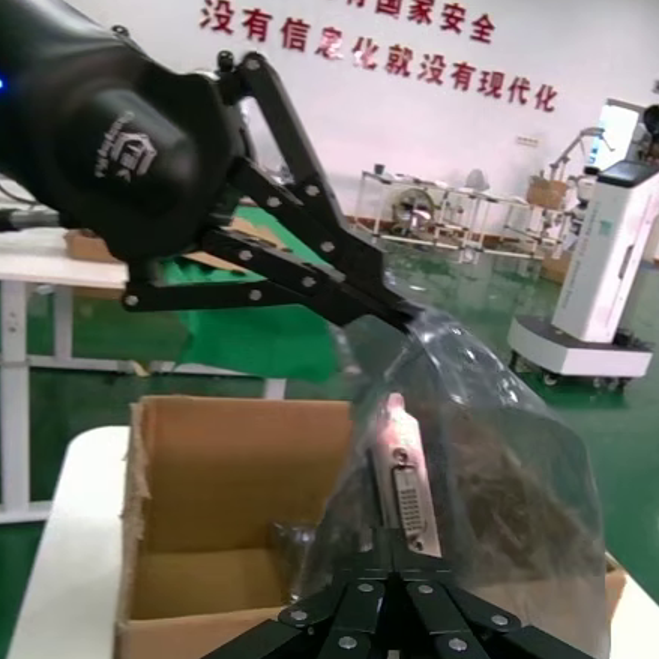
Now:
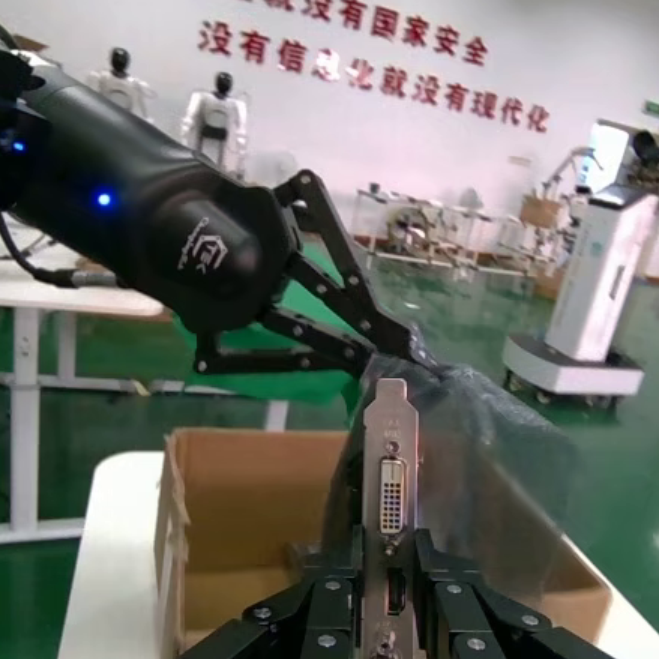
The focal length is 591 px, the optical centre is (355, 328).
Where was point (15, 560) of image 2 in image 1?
[7, 541]
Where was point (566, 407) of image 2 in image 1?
[573, 390]
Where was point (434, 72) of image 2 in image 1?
[440, 51]
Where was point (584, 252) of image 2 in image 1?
[592, 231]
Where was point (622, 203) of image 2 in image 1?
[632, 179]
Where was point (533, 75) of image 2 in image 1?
[541, 53]
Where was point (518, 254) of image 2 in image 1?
[525, 236]
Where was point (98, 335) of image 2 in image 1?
[97, 317]
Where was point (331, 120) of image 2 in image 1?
[334, 100]
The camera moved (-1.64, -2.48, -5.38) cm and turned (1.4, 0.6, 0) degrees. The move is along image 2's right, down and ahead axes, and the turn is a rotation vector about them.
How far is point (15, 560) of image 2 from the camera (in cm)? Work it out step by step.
Same point in image 1: (7, 541)
Lens distortion: small
Without the rotation = (7, 541) rotated by (-1.4, -0.6, 0) degrees = (-5, 559)
Parallax in x = -5 - 15 = -20 px
Pixels from centre = -5 - 355 = -360 px
Depth = (focal length * move right - pixels from centre * move ahead) / parallax = (591 * (-1.64) - (-360) * (-5.38)) / (-20) = (-969.24 - 1936.8) / (-20) = -2906.04 / (-20) = 145.3 cm
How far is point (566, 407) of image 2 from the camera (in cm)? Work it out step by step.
Same point in image 1: (573, 390)
Lens distortion: small
Without the rotation = (573, 390) rotated by (-1.4, -0.6, 0) degrees = (567, 404)
Parallax in y = 404 - 407 = -3 px, too small to triangulate
Depth ≈ 319.9 cm
